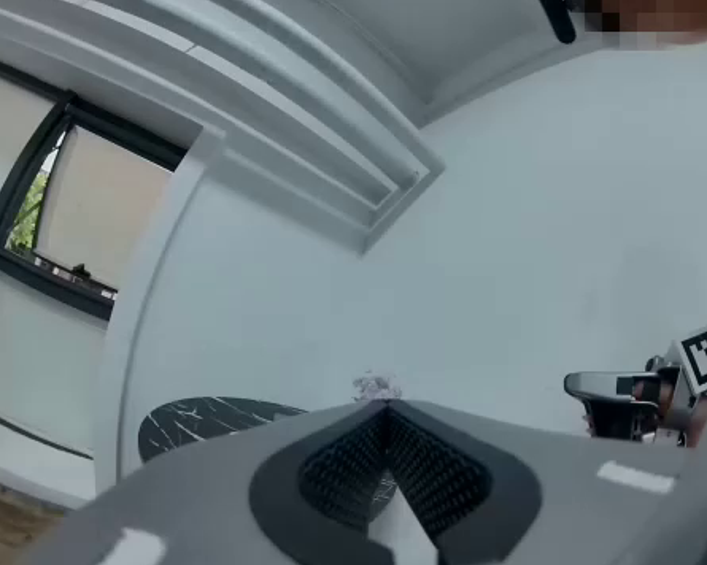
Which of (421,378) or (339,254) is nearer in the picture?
(421,378)

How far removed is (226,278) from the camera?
3.404ft

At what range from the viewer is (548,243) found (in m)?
0.60

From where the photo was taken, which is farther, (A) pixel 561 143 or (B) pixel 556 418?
(A) pixel 561 143

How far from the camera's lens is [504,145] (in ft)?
2.87

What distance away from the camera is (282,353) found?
45.29 inches

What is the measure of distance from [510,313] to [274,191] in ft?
3.91

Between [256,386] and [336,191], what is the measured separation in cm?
113.9

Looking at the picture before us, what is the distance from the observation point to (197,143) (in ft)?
3.04

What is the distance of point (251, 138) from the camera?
3.666ft

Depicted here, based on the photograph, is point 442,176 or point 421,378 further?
point 442,176

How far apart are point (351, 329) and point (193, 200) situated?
985 mm

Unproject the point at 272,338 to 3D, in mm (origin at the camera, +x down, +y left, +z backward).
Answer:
(269, 393, -1133)

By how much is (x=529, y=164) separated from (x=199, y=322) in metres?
1.51

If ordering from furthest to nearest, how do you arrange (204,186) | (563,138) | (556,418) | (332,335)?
(332,335), (204,186), (563,138), (556,418)

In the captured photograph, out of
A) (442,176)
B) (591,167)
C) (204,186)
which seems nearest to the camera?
(591,167)

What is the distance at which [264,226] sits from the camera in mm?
1150

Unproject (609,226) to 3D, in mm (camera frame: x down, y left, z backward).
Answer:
(-172, -735, -456)

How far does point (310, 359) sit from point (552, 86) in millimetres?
1873

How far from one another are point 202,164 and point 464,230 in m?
1.18

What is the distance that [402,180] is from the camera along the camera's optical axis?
4.292 ft

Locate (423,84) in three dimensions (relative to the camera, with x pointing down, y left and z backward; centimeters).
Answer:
(-171.6, -54.2, -166.0)

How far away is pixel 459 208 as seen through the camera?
96.8cm
